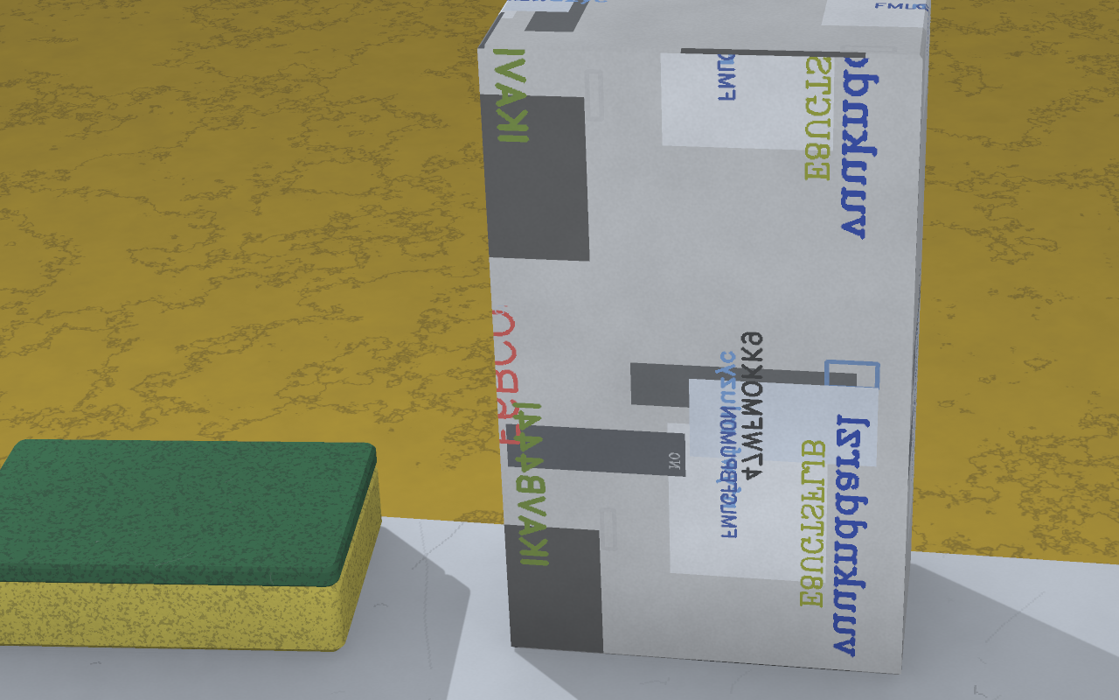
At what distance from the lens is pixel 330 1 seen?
345.8 cm

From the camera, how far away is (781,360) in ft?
1.859

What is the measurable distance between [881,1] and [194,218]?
223.7 cm

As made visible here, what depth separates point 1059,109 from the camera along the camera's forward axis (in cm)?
294.7

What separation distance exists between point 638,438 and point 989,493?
61.54 inches

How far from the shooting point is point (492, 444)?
87.28 inches

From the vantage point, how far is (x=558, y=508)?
59.7 centimetres

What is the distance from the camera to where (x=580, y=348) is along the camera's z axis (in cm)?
57.5

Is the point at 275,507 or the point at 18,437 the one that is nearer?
the point at 275,507

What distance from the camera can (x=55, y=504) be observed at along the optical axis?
644 millimetres

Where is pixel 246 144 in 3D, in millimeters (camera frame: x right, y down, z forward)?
(-401, -262, 2945)

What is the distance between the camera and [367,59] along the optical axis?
3.220 metres

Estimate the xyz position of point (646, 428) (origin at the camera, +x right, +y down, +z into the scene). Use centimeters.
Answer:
(2.2, 2.0, 58.2)

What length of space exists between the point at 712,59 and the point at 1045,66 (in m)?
2.650

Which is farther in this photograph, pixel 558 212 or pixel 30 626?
pixel 30 626

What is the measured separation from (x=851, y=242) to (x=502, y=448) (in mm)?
108

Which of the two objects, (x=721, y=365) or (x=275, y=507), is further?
(x=275, y=507)

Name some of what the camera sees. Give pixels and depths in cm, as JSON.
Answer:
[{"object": "box", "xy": [707, 323], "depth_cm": 56.5}]
